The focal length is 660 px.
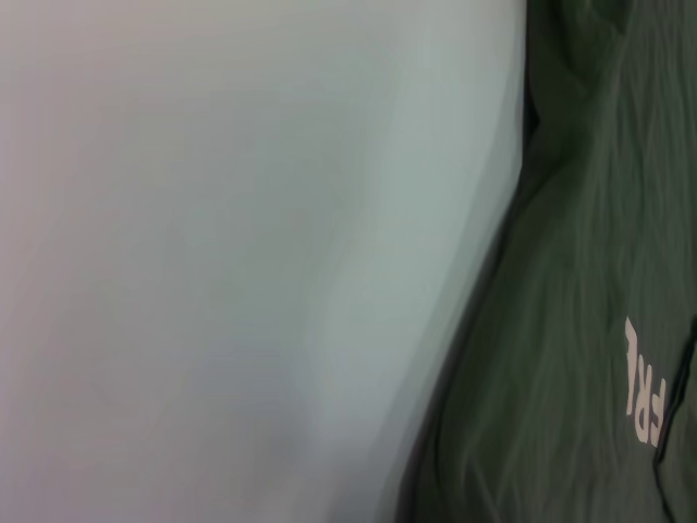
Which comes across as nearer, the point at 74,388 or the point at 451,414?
the point at 74,388

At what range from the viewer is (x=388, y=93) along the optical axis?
0.196 m

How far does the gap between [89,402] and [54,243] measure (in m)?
0.028

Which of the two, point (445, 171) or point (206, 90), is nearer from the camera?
point (206, 90)

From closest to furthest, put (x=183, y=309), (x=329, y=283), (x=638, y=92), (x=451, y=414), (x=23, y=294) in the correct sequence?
(x=23, y=294), (x=183, y=309), (x=329, y=283), (x=451, y=414), (x=638, y=92)

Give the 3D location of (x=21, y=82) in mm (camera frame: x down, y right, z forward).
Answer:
(-29, -51, 108)

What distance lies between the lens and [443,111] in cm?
22.4

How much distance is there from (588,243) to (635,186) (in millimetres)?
108

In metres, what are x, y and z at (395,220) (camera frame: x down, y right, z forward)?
(-0.013, 0.016, 0.196)

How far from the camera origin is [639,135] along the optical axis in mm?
427

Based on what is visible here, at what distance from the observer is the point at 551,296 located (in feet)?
0.826

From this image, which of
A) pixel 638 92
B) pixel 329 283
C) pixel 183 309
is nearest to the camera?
pixel 183 309

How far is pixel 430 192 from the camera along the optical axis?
214 mm

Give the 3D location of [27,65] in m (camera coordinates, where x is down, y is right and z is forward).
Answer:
(-0.032, -0.051, 0.109)

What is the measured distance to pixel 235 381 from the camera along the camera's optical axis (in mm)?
142

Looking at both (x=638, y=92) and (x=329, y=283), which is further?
(x=638, y=92)

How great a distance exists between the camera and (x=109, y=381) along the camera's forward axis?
0.118 m

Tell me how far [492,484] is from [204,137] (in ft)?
0.467

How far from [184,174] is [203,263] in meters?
0.018

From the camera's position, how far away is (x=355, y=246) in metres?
0.179

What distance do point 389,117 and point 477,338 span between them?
0.082 metres

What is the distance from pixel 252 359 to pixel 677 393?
0.420 metres

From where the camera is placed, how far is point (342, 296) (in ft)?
0.568
